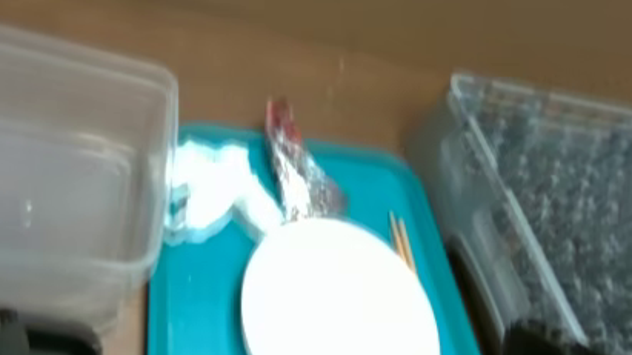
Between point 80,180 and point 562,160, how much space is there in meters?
0.621

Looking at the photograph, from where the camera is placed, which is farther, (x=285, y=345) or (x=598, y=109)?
(x=598, y=109)

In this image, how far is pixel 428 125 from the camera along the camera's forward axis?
0.615 metres

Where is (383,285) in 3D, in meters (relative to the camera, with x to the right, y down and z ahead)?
(0.063, 0.103, 0.493)

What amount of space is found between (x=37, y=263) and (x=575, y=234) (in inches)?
23.67

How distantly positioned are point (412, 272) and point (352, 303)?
0.087 m

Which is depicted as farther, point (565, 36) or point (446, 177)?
point (565, 36)

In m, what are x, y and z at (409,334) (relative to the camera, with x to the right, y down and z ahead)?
(0.084, 0.143, 0.473)

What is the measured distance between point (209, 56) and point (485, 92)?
0.336m

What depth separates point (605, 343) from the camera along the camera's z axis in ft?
1.824

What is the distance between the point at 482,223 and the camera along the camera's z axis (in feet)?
1.746

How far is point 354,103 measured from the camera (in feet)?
2.151

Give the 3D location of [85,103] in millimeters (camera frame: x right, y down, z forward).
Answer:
(-199, -63, 411)

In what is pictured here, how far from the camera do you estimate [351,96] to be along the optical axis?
2.178 feet

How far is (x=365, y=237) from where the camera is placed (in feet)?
1.646

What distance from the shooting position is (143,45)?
0.553 meters

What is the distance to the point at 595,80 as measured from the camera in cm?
85.8

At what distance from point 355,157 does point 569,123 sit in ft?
1.100

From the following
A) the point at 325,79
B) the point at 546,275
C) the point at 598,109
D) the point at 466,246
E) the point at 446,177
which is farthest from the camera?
the point at 598,109

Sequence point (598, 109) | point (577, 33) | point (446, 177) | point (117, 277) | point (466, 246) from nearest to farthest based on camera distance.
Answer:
point (117, 277)
point (466, 246)
point (446, 177)
point (598, 109)
point (577, 33)

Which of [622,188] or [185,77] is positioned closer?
[185,77]

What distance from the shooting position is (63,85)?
0.391m

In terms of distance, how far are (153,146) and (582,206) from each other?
1.789 ft
